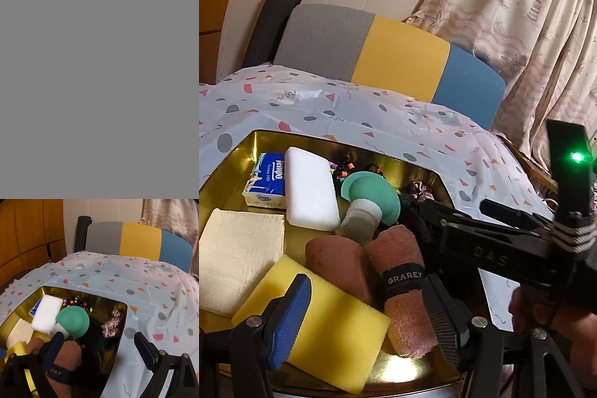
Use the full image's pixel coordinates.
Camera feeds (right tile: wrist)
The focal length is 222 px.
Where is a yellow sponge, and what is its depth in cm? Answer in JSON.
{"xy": [332, 331], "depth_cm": 13.9}
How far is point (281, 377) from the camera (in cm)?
12.8
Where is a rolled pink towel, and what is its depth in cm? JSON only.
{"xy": [403, 291], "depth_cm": 17.8}
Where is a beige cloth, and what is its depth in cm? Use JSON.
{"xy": [234, 254], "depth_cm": 17.2}
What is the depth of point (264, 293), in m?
0.137
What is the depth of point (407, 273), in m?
0.187
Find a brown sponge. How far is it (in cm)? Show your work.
Position in the image: (338, 259)
Edge pixels: (309, 241), (367, 277)
Apparent size = √((367 − 309)² + (277 − 241)²) = 68 px
Physical size ≈ 6.0 cm
Distance = focal length × physical size ÷ apparent size = 222 × 6.0 ÷ 68 = 19.6 cm
